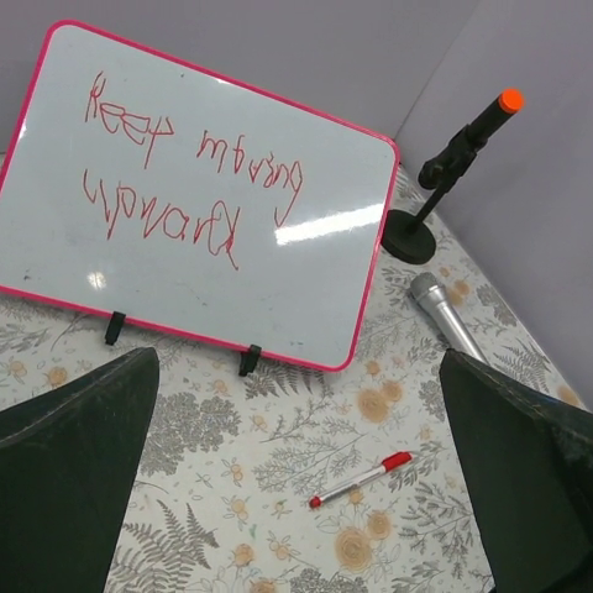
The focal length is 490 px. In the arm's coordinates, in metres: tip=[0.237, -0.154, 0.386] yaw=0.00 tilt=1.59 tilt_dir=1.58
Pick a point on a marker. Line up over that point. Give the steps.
Marker: pixel (362, 479)
Going straight down, the gripper lands at: (132, 583)
Error right in the image ≈ 0.222 m
Error up in the image ≈ 0.119 m
Image right, in the arm's axes = (cos(yaw), sin(yaw)) = (cos(0.00), sin(0.00)) = (1.000, 0.000)
Image up, in the arm's axes = (-sin(yaw), cos(yaw)) = (0.000, 1.000)
Move = error right × image right + error up × image up = 0.222 × (1.000, 0.000) + 0.119 × (0.000, 1.000) = (0.222, 0.119) m
Goal = tip + move = (0.237, -0.154) + (0.222, 0.119) = (0.459, -0.035) m
Distance to move = √(0.222² + 0.119²) = 0.252 m
Lined up to begin with (within 0.02 m)? 0.252 ≥ 0.02, so no
